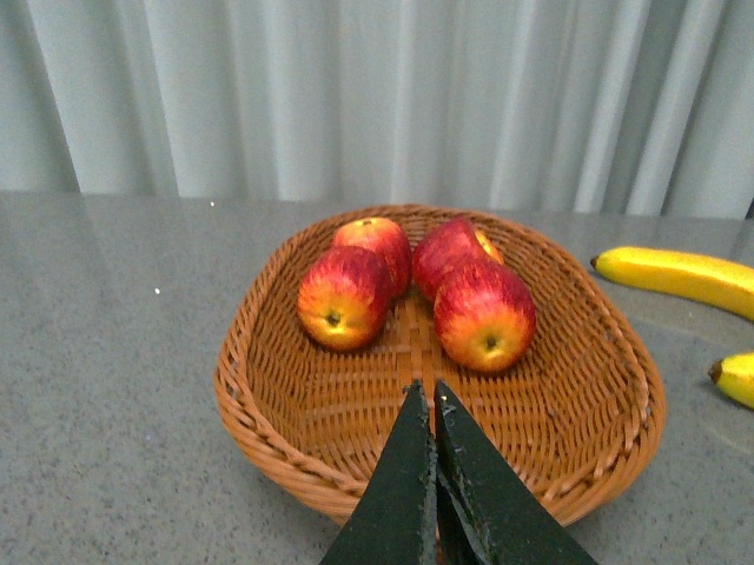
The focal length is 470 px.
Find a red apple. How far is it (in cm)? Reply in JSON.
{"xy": [381, 236], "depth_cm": 36.4}
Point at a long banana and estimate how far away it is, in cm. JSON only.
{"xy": [721, 283], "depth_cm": 41.3}
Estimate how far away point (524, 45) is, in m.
0.549
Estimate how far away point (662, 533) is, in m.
0.231
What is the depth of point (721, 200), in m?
0.628
